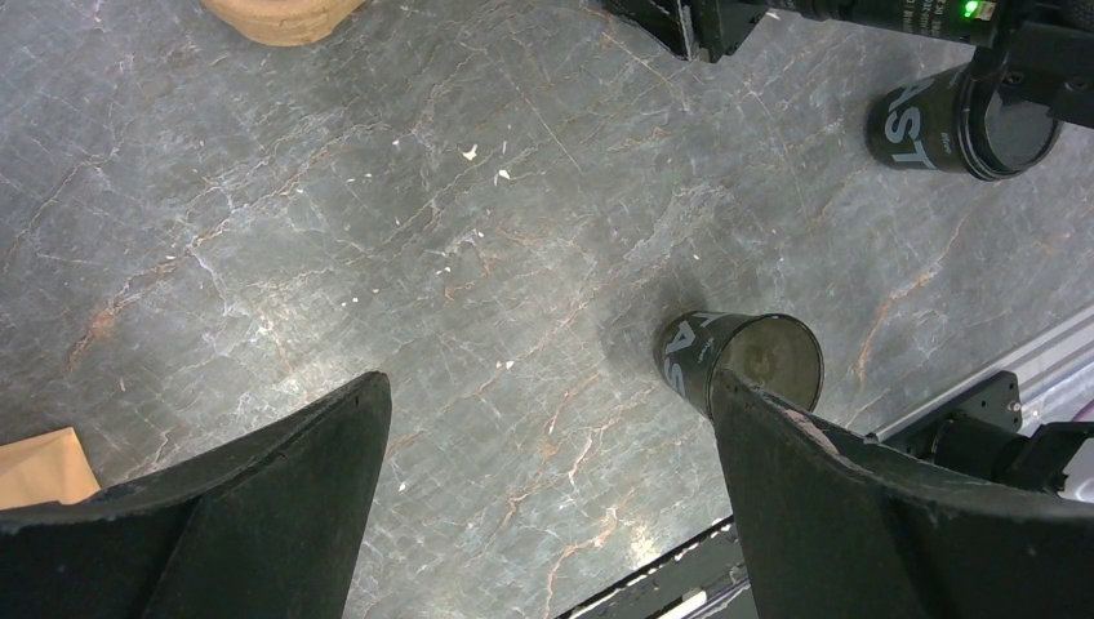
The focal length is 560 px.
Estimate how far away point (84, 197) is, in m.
0.297
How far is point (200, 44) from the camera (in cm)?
30.2
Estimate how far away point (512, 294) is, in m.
0.383
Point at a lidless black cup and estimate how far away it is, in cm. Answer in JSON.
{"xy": [765, 344], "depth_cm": 33.8}
